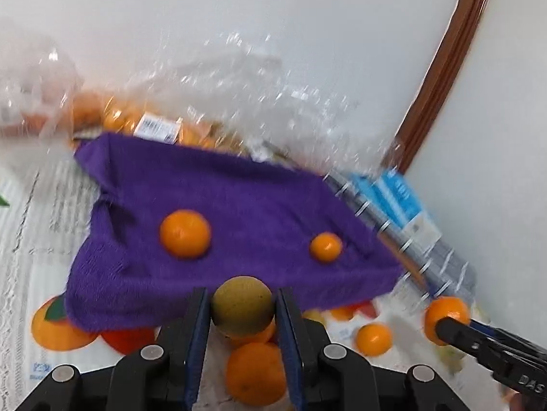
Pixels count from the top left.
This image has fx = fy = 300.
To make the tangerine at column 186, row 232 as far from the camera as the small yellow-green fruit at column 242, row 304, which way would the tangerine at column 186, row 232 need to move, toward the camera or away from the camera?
toward the camera
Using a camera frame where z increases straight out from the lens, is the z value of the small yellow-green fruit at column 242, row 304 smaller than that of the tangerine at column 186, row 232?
yes
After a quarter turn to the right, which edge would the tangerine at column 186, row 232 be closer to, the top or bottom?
top
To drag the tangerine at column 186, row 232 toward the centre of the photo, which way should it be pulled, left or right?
right
